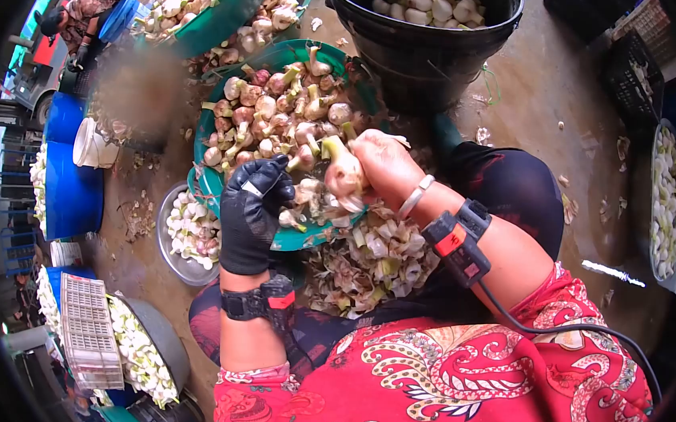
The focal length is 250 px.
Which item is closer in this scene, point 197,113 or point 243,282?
point 243,282

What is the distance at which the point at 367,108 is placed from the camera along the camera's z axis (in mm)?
540

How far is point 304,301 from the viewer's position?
727mm

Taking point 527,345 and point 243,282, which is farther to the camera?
point 243,282

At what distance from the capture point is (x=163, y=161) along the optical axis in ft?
2.836

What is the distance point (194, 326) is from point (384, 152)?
0.370 meters

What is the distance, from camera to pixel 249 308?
0.258 metres

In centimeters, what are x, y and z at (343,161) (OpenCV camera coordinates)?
(0.6, -5.6, 27.4)

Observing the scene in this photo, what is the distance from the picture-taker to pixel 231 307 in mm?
252

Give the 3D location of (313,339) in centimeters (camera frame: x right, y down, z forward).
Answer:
(-4.2, 21.3, 36.5)

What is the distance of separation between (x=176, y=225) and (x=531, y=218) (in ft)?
3.163

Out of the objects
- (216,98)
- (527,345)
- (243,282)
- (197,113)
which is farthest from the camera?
(197,113)

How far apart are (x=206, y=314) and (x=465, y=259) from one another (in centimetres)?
35.4

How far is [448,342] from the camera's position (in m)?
0.205

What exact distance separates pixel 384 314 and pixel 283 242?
314mm

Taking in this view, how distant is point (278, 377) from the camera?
0.259 meters

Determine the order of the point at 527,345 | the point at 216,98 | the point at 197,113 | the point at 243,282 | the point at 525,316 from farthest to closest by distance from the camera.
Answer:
1. the point at 197,113
2. the point at 216,98
3. the point at 243,282
4. the point at 525,316
5. the point at 527,345

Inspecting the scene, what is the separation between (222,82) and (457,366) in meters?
0.820

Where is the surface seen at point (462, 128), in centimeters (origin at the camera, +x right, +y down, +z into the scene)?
(35.9, -23.6, 61.4)

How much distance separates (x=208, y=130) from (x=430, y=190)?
0.653 m

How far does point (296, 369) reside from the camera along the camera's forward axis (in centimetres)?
32.3

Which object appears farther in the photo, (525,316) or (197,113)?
(197,113)

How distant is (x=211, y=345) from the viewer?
30.1 cm
